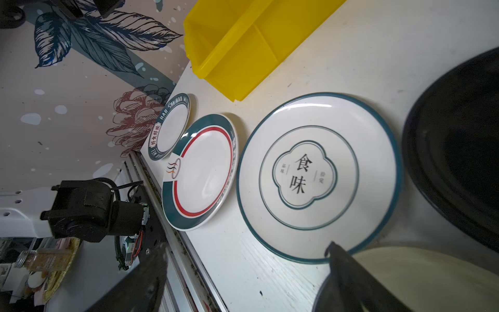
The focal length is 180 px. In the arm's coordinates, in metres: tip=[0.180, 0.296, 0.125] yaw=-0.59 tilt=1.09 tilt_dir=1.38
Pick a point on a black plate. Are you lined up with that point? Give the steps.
Black plate: pixel (451, 128)
Going straight down, the gripper lands at: (312, 254)
Gap right in the image ≈ 0.127 m
Gap up in the image ≈ 0.087 m
Image right, in the arm's axes = (cos(yaw), sin(yaw)) = (cos(-0.59), sin(-0.59)) = (0.831, -0.556)
Image up, in the arm's axes = (-sin(yaw), cos(yaw)) = (0.556, 0.831)
Move = gap right · image right + gap up · image up = 0.127 · (0.831, -0.556) + 0.087 · (0.556, 0.831) = (0.154, 0.002) m
Goal = tip + move = (0.180, 0.296) + (0.154, 0.002) = (0.334, 0.298) m
Length of the move = √(0.154² + 0.002²) = 0.154 m
Lined up (within 0.02 m)? 0.154 ≥ 0.02, so no
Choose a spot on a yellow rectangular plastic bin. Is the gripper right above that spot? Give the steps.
Yellow rectangular plastic bin: pixel (241, 35)
Going straight down, the gripper lands at: (312, 254)
Gap right in the image ≈ -0.029 m
Gap up in the image ≈ 0.247 m
Image right, in the arm's axes = (cos(yaw), sin(yaw)) = (cos(-0.59), sin(-0.59)) = (0.831, -0.556)
Image up, in the arm's axes = (-sin(yaw), cos(yaw)) = (0.556, 0.831)
Move = gap right · image right + gap up · image up = -0.029 · (0.831, -0.556) + 0.247 · (0.556, 0.831) = (0.113, 0.221) m
Goal = tip + move = (0.180, 0.296) + (0.113, 0.221) = (0.293, 0.517) m
Length of the move = √(0.113² + 0.221²) = 0.248 m
Lined up (within 0.02 m)? 0.248 ≥ 0.02, so no
